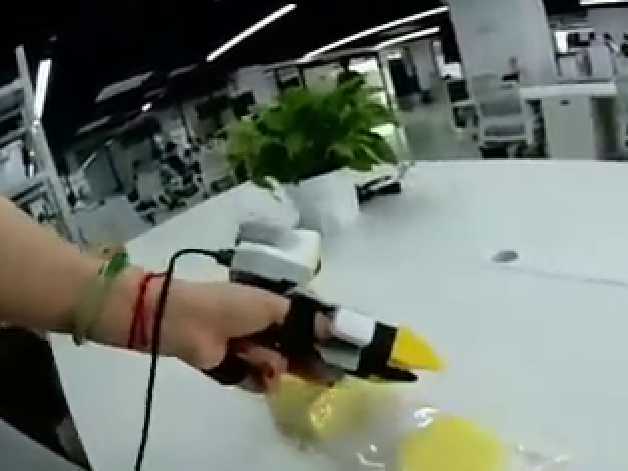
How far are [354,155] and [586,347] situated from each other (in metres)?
0.59

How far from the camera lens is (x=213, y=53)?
19.001ft

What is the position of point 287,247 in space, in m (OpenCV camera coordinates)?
(-0.021, 0.010, 0.348)

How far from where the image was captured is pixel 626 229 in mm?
538

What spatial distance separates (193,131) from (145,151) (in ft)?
2.50

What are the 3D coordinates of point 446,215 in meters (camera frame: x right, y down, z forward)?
(0.265, -0.045, 0.829)

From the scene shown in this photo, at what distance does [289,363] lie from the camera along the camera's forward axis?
33.6 centimetres

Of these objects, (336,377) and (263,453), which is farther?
(263,453)

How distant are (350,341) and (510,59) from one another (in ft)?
18.12

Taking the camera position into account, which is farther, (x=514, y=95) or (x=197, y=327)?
(x=514, y=95)

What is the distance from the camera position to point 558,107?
268.1 cm

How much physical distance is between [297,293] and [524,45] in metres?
5.53

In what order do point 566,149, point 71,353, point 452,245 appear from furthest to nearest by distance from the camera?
1. point 566,149
2. point 71,353
3. point 452,245

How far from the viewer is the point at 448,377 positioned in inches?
15.15

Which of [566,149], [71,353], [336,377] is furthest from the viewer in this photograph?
[566,149]

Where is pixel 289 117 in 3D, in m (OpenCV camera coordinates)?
(-0.053, -0.243, 0.848)

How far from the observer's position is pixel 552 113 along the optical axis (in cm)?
272.6

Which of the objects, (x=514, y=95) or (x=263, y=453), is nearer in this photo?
(x=263, y=453)

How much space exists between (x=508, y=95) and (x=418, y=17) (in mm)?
2919

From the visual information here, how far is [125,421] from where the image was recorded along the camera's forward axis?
1.602 feet

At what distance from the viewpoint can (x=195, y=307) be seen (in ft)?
0.96

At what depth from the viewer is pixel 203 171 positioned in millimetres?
6109

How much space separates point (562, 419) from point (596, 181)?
697 mm
